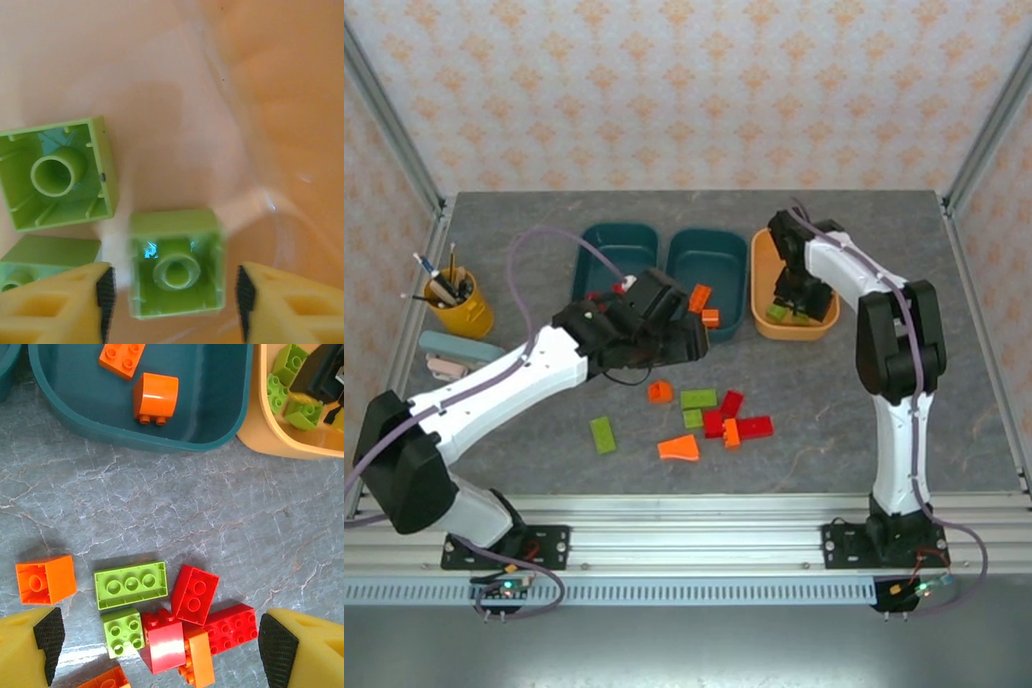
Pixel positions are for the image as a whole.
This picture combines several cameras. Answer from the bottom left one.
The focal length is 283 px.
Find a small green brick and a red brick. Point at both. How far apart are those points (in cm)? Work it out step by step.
Small green brick: at (122, 630), depth ≈ 23.6 cm
Red brick: at (193, 593), depth ≈ 26.2 cm
Offset across the image ≈ 6.8 cm
Depth offset = 26.2 - 23.6 = 2.6 cm
Distance = √(offset across the image² + depth offset²) = √(6.8² + 2.6²) = 7.3 cm
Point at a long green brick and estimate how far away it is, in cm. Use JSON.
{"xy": [131, 585], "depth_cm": 25.2}
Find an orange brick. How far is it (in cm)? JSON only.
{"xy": [45, 580], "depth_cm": 21.1}
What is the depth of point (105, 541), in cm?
25.2
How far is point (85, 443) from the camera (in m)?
0.246
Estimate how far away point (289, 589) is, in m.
0.328
